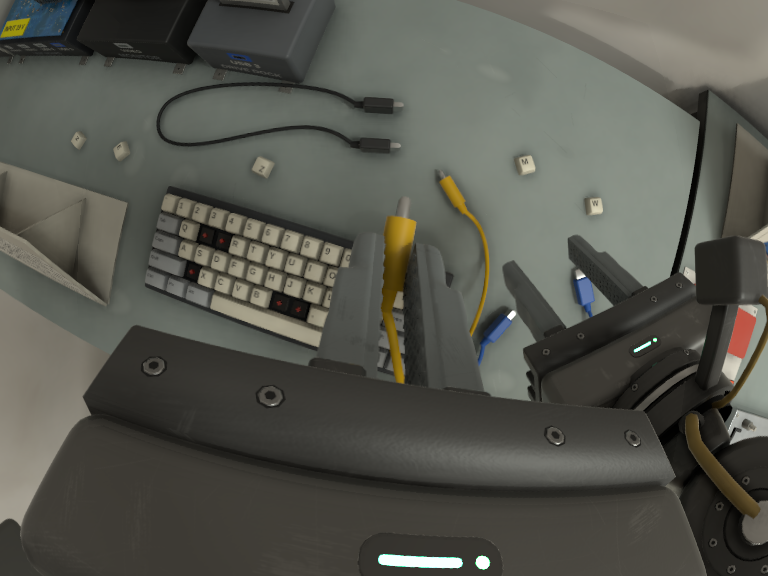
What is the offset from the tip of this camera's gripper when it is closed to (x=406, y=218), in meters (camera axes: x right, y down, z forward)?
(0.005, -0.016, -0.005)

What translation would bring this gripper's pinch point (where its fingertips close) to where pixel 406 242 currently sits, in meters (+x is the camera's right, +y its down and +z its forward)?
(0.005, -0.007, -0.004)

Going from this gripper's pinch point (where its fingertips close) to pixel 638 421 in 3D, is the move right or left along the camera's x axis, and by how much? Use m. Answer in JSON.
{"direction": "right", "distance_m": 0.052}

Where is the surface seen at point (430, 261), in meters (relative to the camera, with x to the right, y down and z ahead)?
(0.016, -0.009, 0.135)

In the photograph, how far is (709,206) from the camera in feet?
1.151

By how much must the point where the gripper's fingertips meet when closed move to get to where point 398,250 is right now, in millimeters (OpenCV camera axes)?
(2, -3, -5)

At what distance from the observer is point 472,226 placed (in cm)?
36.2

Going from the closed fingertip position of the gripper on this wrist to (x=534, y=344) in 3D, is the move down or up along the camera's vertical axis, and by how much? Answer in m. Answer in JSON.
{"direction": "down", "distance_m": 0.040}

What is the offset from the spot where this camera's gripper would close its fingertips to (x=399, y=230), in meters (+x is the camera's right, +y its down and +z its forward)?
(0.002, -0.011, -0.005)

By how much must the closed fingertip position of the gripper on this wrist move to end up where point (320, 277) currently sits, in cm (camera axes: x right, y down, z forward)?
(-6.0, 0.2, 18.8)

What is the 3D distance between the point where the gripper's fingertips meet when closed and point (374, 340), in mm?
62

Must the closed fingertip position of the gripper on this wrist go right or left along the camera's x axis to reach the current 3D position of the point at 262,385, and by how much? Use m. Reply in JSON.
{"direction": "left", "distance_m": 0.024}

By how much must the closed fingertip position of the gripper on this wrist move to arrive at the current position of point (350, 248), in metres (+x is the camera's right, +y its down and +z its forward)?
(-0.034, -0.025, 0.198)

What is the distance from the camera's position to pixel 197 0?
29.4 centimetres

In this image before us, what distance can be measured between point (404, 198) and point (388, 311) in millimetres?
45

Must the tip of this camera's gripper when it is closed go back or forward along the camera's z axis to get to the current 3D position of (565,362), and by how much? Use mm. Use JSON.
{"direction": "forward", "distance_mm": 22}

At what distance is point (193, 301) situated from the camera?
13.58 inches

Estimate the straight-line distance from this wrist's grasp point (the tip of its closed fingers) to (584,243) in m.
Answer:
0.170
